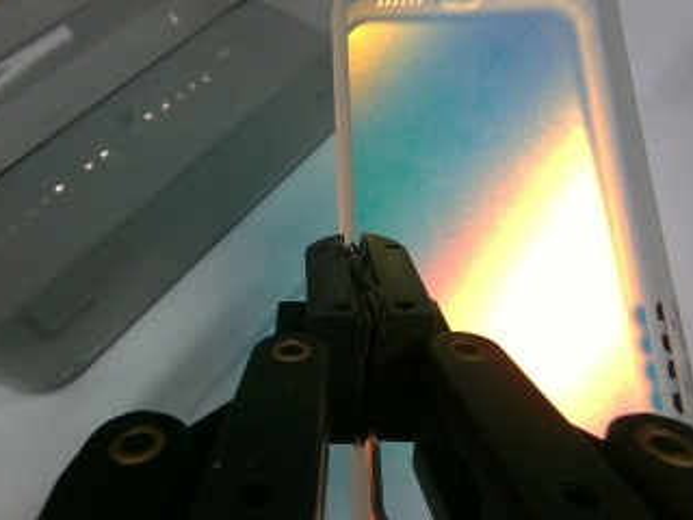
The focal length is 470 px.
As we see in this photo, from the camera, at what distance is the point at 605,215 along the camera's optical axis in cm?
15.3

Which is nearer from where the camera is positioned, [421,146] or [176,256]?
[421,146]

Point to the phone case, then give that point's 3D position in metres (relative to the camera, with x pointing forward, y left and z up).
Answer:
(499, 206), at (0.150, -0.047, 0.016)

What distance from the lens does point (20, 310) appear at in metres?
0.18

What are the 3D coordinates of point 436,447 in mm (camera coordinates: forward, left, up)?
(73, -13, -28)

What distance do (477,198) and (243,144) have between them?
0.399ft

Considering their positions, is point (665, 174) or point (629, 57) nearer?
point (665, 174)

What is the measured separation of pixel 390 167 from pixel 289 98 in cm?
11.1

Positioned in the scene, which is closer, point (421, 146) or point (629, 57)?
point (421, 146)

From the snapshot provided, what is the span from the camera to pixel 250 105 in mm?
235

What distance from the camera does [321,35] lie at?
26.2 cm

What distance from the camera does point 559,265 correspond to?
0.14 m

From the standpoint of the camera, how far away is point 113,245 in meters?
0.19

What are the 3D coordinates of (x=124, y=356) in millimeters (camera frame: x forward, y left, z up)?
(173, 85, -37)

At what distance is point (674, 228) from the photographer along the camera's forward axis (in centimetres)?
22.8

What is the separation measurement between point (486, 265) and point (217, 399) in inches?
4.16

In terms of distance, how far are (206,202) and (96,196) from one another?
1.97 inches

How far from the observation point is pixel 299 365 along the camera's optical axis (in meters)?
0.07
